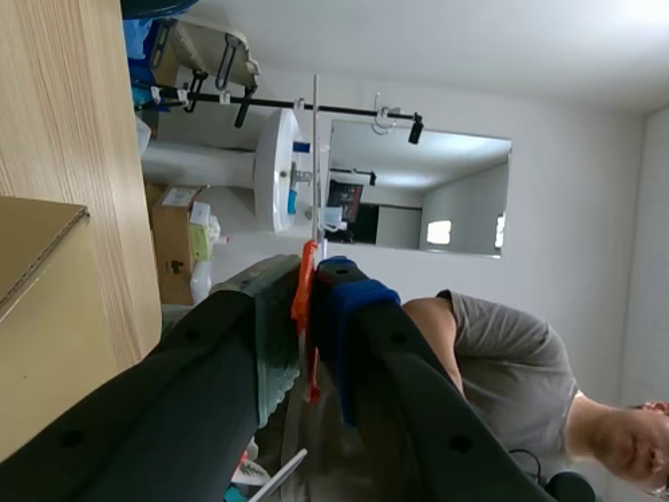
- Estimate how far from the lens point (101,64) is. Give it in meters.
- 0.408m
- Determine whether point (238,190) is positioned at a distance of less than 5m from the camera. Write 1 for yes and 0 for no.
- 1
